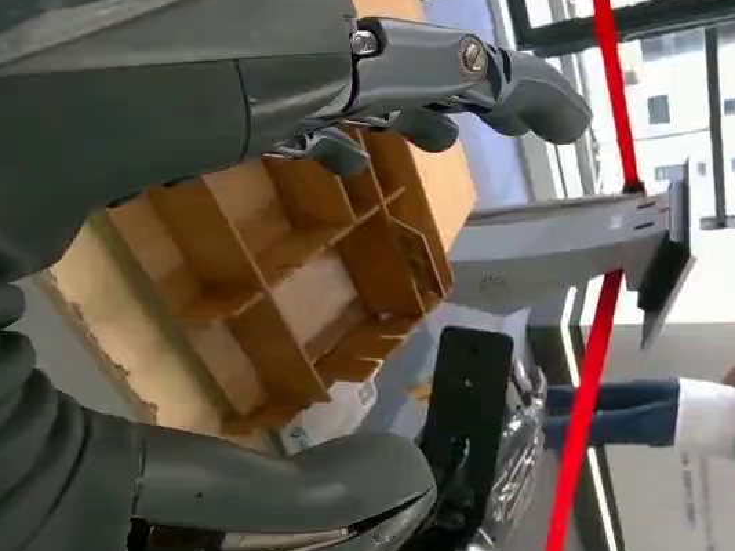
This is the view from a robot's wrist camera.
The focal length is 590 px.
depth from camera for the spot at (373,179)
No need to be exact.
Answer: 18 inches.
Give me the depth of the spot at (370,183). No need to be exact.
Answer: 18 inches.
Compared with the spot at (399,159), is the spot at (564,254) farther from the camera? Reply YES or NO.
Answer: YES.
